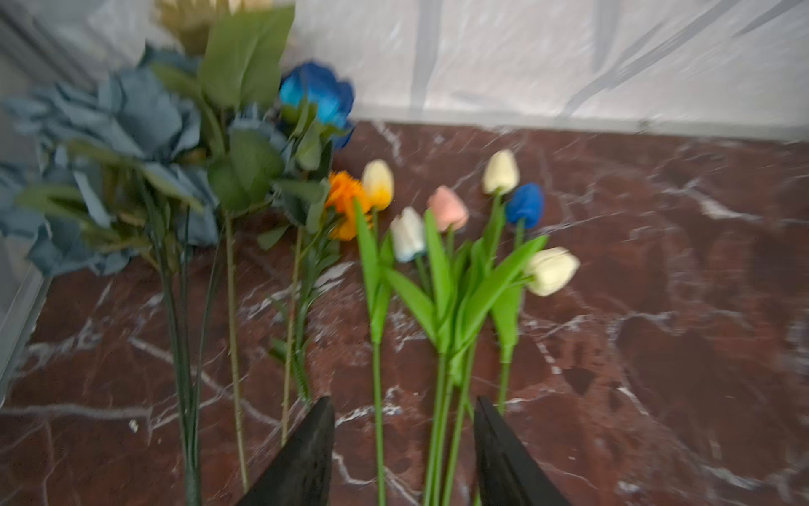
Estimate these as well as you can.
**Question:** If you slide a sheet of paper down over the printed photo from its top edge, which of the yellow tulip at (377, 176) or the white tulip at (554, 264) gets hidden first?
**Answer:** the yellow tulip

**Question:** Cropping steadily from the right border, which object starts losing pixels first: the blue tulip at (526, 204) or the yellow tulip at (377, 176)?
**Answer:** the blue tulip

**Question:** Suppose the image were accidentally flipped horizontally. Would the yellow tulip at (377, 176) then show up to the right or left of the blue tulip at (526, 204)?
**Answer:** right

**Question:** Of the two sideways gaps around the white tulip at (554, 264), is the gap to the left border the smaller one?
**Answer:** no

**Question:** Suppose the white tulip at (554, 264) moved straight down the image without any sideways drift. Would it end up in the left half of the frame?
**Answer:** no

